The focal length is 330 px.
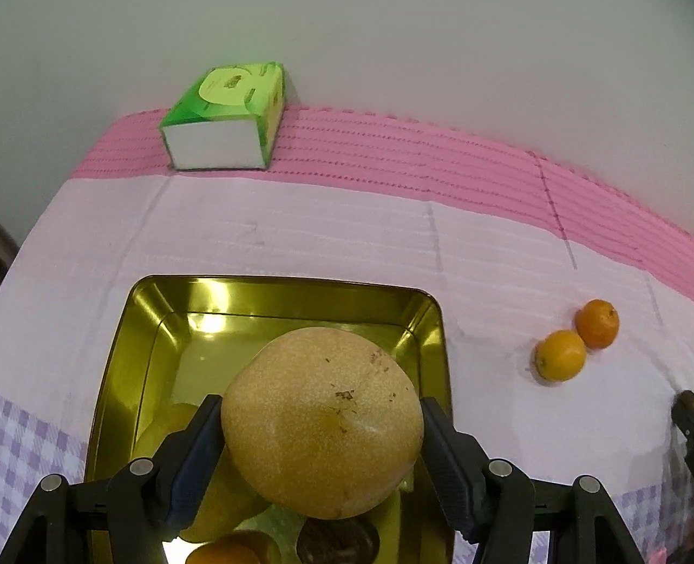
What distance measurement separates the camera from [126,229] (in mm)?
238

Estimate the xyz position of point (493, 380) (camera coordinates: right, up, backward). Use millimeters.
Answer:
(100, -63, -200)

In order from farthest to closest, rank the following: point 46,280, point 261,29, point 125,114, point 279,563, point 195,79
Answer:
point 125,114 > point 195,79 > point 261,29 > point 46,280 > point 279,563

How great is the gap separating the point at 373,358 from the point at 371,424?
1.9 cm

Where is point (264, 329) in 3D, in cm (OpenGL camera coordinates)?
(-5.1, -3.0, -20.2)

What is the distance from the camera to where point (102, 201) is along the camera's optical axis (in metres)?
0.257

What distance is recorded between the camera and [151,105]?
0.343m

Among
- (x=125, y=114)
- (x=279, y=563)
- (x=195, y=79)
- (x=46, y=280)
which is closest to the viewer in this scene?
(x=279, y=563)

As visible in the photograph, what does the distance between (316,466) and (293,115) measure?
0.362m

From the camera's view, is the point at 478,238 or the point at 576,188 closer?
the point at 478,238

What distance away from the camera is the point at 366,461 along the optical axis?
0.076 meters

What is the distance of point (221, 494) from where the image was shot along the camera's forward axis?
0.345 feet

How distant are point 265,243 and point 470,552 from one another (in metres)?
0.253

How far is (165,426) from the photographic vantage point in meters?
0.112

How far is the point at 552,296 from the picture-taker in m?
0.244

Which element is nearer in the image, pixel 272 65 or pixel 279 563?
pixel 279 563

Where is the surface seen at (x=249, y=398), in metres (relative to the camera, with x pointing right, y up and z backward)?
(-0.026, -0.032, -0.083)

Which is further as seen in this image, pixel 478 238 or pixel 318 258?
pixel 478 238

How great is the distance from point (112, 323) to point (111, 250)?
7.2 cm

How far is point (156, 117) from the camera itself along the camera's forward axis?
33.9cm

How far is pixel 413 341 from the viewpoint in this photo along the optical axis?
20.3cm

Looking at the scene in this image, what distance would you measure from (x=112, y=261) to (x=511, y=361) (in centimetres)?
31.3

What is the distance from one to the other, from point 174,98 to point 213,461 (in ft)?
1.408
